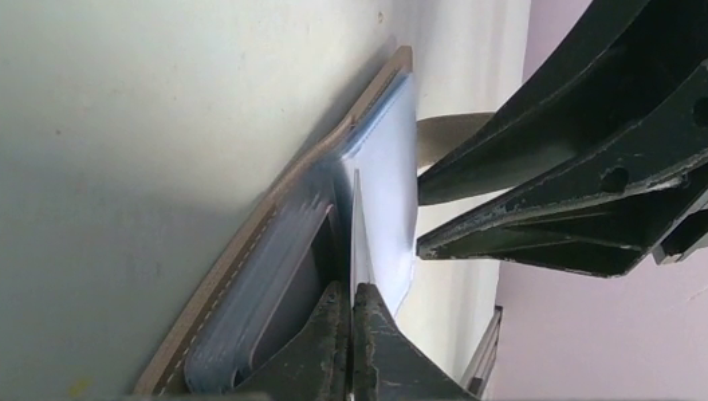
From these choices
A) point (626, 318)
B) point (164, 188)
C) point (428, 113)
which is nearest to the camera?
point (164, 188)

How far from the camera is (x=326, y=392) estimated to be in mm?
79

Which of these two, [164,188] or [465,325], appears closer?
[164,188]

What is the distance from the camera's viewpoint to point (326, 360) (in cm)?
9.2

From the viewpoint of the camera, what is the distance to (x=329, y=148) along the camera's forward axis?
16.0cm

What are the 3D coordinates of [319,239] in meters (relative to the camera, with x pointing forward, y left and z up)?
(0.144, 0.009, -0.010)

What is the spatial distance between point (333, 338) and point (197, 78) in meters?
0.054

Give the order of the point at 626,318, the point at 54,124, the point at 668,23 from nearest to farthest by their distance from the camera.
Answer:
the point at 54,124 → the point at 668,23 → the point at 626,318

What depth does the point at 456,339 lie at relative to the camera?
0.449 metres

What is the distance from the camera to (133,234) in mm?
97

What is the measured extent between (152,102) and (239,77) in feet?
0.089

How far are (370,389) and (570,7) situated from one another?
722 millimetres

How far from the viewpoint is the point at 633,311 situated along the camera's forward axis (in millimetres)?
716

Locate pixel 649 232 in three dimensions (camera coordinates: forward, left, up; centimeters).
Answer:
(19.7, -10.2, -1.1)

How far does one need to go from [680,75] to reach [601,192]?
0.043 m

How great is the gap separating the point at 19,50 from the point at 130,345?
0.166 ft

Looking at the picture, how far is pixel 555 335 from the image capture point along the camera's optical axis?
75.4 cm

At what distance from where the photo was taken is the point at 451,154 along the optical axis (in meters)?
0.221

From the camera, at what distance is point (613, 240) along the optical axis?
0.674 feet

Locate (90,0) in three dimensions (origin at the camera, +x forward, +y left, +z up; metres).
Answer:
(0.083, 0.038, 0.028)

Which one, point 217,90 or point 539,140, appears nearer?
point 217,90

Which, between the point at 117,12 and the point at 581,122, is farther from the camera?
the point at 581,122

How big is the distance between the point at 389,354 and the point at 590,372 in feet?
2.438
